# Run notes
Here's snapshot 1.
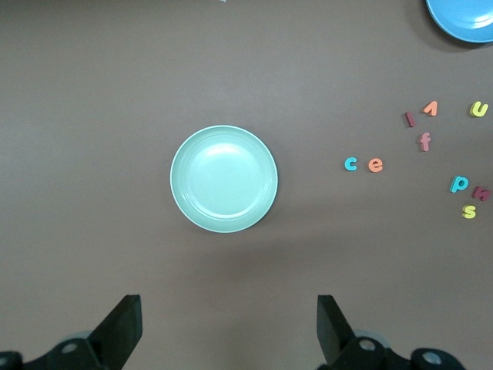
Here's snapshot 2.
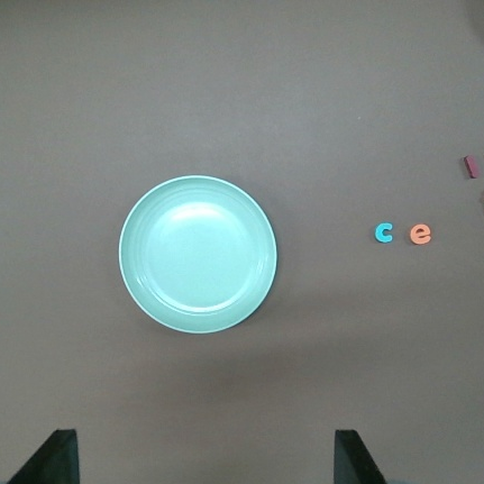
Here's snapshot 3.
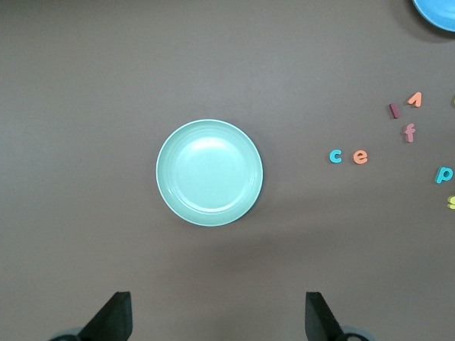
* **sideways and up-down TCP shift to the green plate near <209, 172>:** Left by 4.5 cm, then up by 5.3 cm
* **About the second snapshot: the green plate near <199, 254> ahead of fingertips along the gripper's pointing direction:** 40.1 cm
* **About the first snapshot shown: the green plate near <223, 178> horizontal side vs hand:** Left
